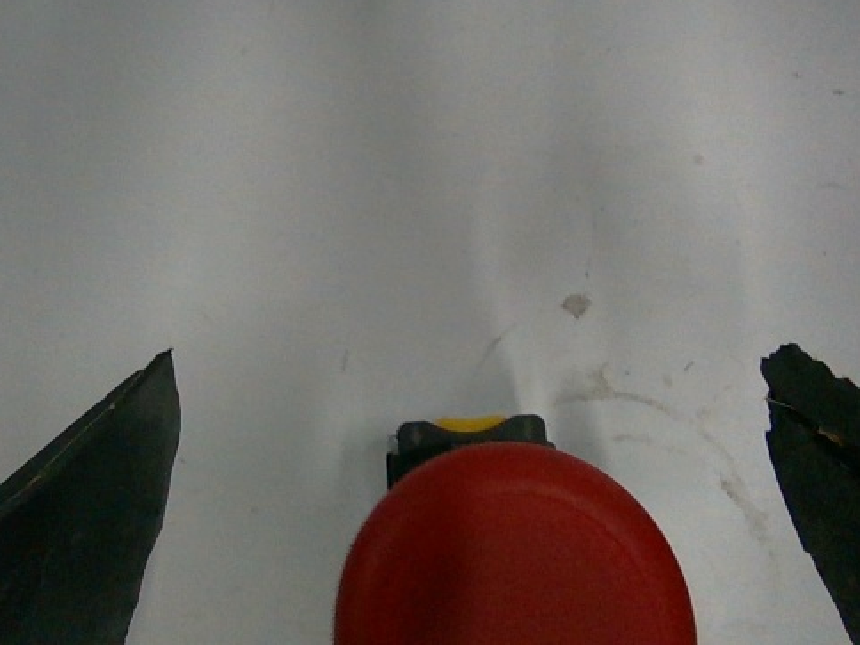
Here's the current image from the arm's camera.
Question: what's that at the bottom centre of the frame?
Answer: a round red object, maybe a lid or cap

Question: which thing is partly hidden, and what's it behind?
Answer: the black and yellow item, behind the round red object

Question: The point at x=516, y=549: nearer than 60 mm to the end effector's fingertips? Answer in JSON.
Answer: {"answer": true}

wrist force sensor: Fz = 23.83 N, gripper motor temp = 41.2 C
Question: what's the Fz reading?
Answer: 23.83 N

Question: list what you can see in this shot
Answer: round red object, black and yellow item, two dark gripper fingers, pale scuffed surface

